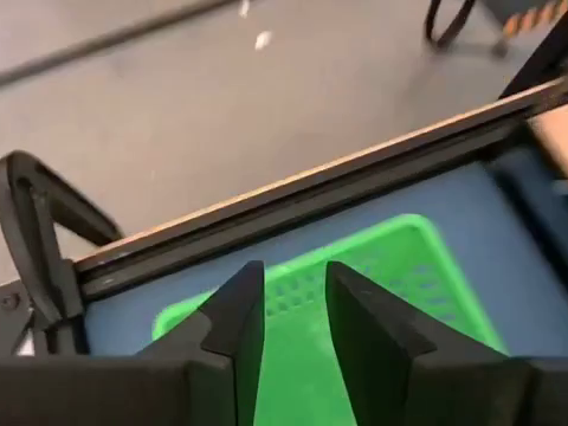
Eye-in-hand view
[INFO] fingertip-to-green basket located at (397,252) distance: 81 mm.
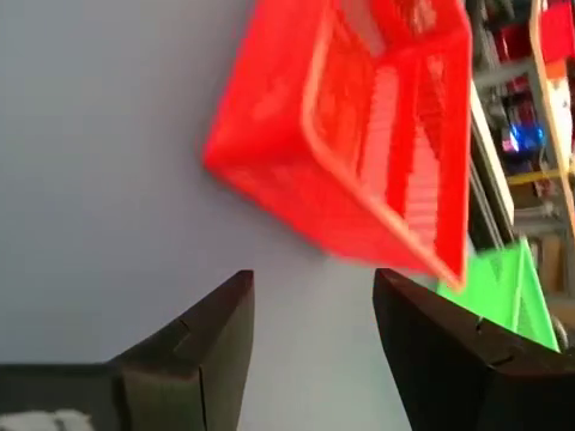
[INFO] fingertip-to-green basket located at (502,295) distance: 200 mm.
